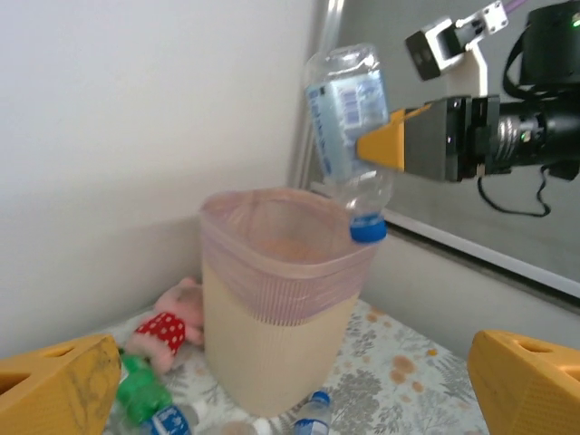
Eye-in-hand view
Prompt: If the photo were rotated 180 degrees, would the green bottle at column 141, row 394 be to the left or right of the blue-capped bottle at column 345, row 86?
Response: Right

Prompt: By the rule that equal-sized things look smaller with distance, which of two equal-sized objects at these positions would seem largest, the green bottle at column 141, row 394 or the blue-capped bottle at column 345, row 86?
Response: The blue-capped bottle

Prompt: To nest the blue-capped bottle at column 345, row 86 onto the green bottle at column 141, row 394, which horizontal direction must the blue-capped bottle at column 345, row 86 move as the camera sees it: left or right?
Response: Left

Prompt: Is `depth(the green bottle at column 141, row 394) - depth(the blue-capped bottle at column 345, row 86)` negative or positive?
Response: Positive

Prompt: If this photo were flipped upside down, would the green bottle at column 141, row 394 appear above the blue-capped bottle at column 345, row 86?
Response: Yes

